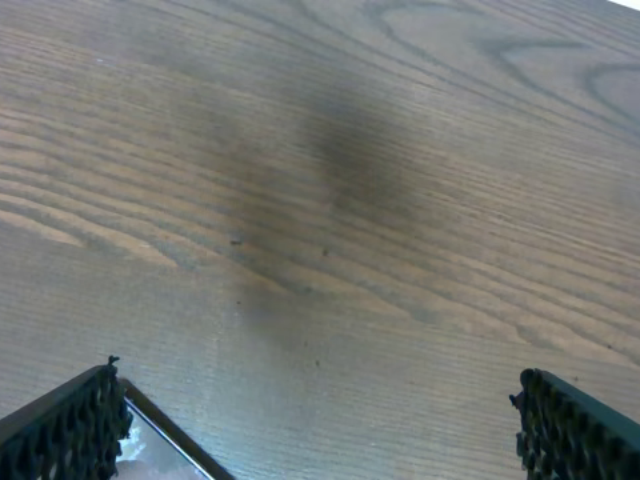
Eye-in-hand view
The 3D distance between the point at (66, 368) and the point at (372, 32) comes to 33.2 centimeters.
In camera coordinates, the point at (368, 24) has a depth of 36.3 centimeters.
Comparing the point at (66, 368) and the point at (371, 219), the more distant object is the point at (371, 219).
